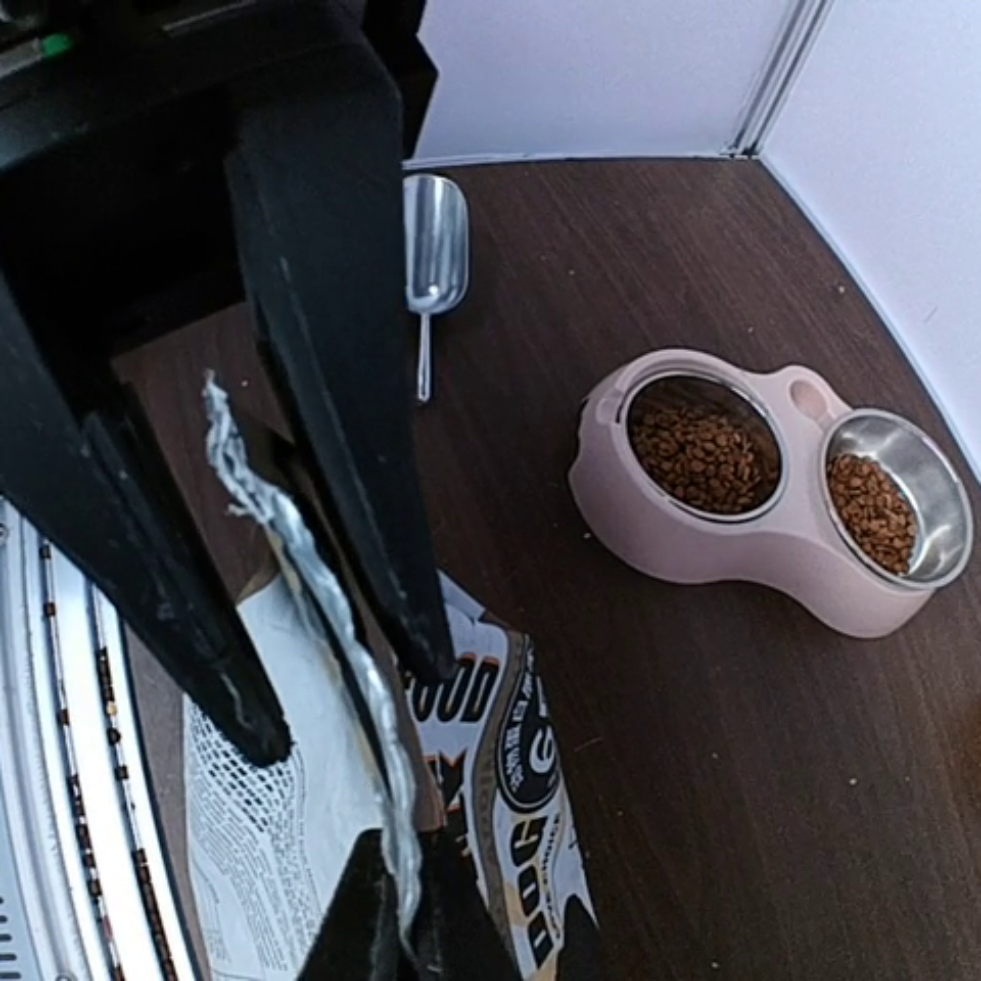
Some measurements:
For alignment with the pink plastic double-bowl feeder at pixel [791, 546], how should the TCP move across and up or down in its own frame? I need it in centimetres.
24.7 cm to the right; 10.3 cm down
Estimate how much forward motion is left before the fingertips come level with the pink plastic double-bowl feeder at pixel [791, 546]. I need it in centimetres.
27.8 cm
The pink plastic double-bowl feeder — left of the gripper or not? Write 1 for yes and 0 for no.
0
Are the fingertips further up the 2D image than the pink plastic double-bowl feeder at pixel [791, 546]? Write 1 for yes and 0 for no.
0
